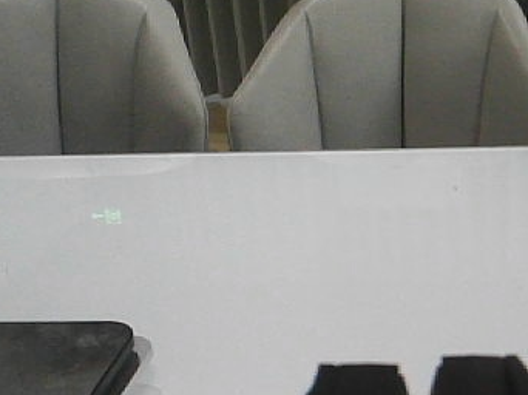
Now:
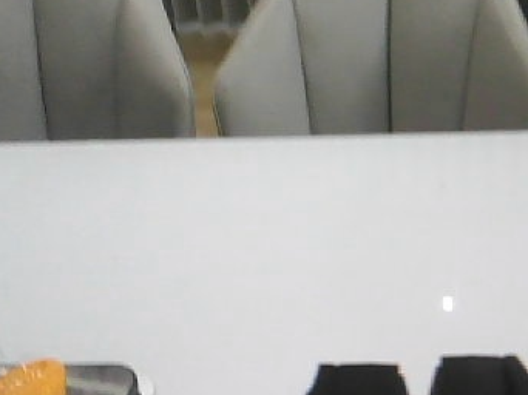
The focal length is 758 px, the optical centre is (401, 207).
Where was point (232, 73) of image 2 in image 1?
[246, 97]
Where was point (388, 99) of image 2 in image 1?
[401, 125]
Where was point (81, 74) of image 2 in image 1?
[97, 99]
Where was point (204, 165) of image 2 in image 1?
[214, 170]
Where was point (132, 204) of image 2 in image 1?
[139, 200]
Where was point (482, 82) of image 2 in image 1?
[496, 107]
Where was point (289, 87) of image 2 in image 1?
[303, 112]
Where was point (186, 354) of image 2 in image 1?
[186, 326]
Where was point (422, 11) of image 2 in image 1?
[436, 39]
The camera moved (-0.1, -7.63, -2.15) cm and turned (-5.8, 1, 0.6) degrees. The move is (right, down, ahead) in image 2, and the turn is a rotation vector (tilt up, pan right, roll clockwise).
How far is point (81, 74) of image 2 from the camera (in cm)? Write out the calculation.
In image 1: (97, 99)
Lens distortion: small
Without the rotation = (97, 99) rotated by (5.8, -1, -0.6) degrees = (74, 22)
Shift in y = 22 − 74 = -52 px
Pixels from centre = 22 − 207 = -185 px
Depth = (focal length × move down − pixels from centre × move ahead) / shift = (758 × (-7.63) − (-185) × (-2.15)) / (-52) = (-5783.54 − 397.75) / (-52) = -6181.29 / (-52) = 118.9 cm
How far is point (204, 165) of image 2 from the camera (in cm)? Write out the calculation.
In image 1: (214, 170)
Lens distortion: small
Without the rotation = (214, 170) rotated by (5.8, -1, -0.6) degrees = (197, 94)
Shift in y = 94 − 165 = -71 px
Pixels from centre = 94 − 207 = -113 px
Depth = (focal length × move down − pixels from centre × move ahead) / shift = (758 × (-7.63) − (-113) × (-2.15)) / (-71) = (-5783.54 − 242.95) / (-71) = -6026.49 / (-71) = 84.9 cm
